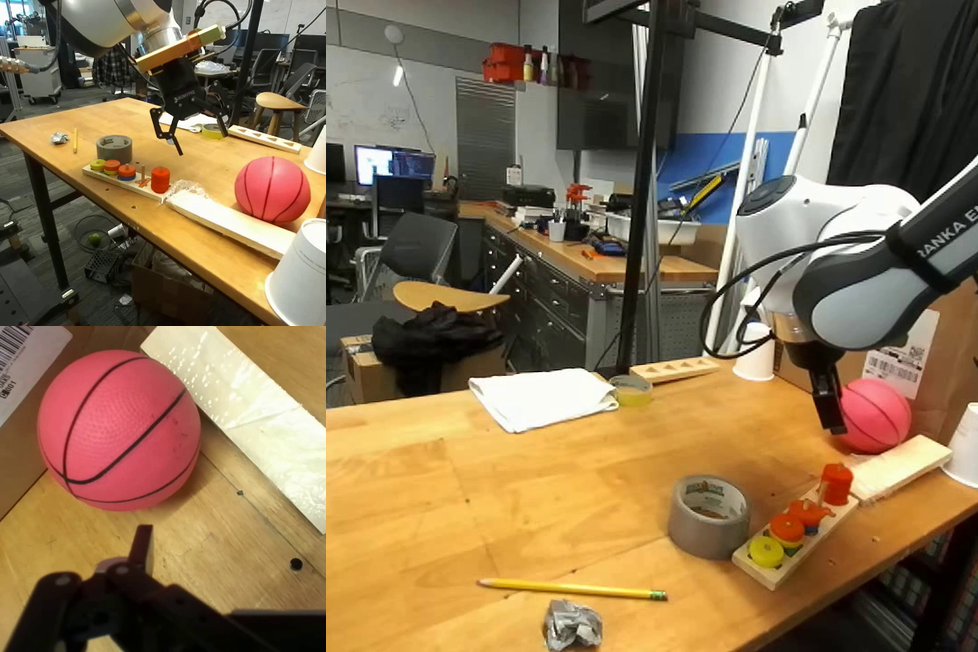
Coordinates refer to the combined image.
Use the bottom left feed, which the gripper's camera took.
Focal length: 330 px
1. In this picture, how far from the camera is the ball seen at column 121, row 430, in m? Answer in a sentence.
The distance from the camera to the ball seen at column 121, row 430 is 0.192 meters.
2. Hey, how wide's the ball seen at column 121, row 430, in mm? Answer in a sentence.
The physical width of the ball seen at column 121, row 430 comes out to 106 millimeters.
